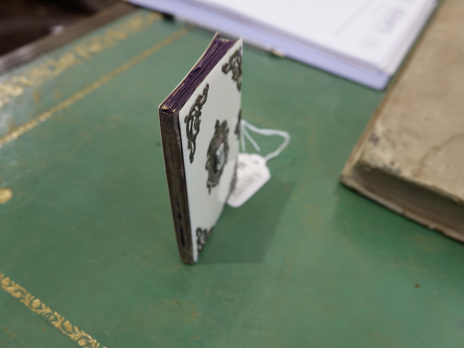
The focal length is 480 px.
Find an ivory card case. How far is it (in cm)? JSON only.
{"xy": [202, 142], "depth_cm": 21.7}
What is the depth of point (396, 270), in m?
0.260
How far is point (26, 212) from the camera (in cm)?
27.5
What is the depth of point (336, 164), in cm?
31.4
